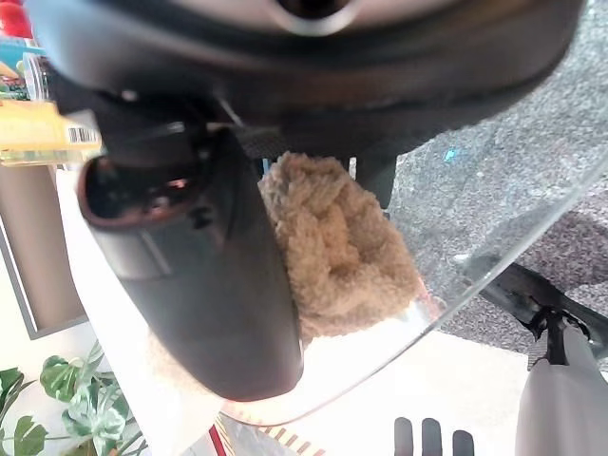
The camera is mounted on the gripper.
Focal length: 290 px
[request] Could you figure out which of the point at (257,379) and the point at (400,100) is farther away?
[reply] Between the point at (257,379) and the point at (400,100), the greater distance from the camera belongs to the point at (257,379).
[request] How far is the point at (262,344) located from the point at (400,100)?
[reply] Straight-line distance, the point at (262,344) to the point at (400,100): 2.7 inches.
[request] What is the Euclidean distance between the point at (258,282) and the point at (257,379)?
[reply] Straight-line distance, the point at (258,282) to the point at (257,379): 1.3 inches.
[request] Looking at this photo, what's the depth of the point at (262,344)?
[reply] The depth of the point at (262,344) is 3.1 inches.
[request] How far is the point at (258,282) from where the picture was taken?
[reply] Relative to the camera, the point at (258,282) sits at a depth of 2.9 inches.
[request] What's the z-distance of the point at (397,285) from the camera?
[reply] Along the camera's viewing axis, the point at (397,285) is 3.5 inches out.
